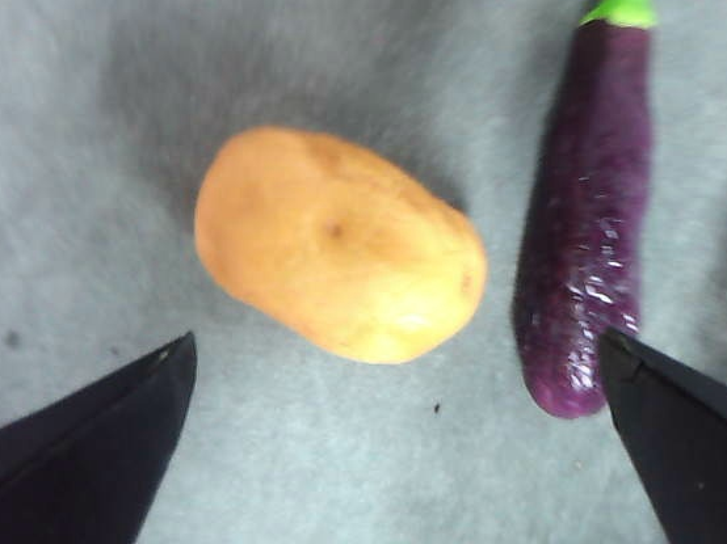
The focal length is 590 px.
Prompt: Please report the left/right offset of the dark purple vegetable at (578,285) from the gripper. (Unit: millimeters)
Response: 61 mm right

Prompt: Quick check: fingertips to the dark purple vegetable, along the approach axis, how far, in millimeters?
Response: Approx. 70 mm

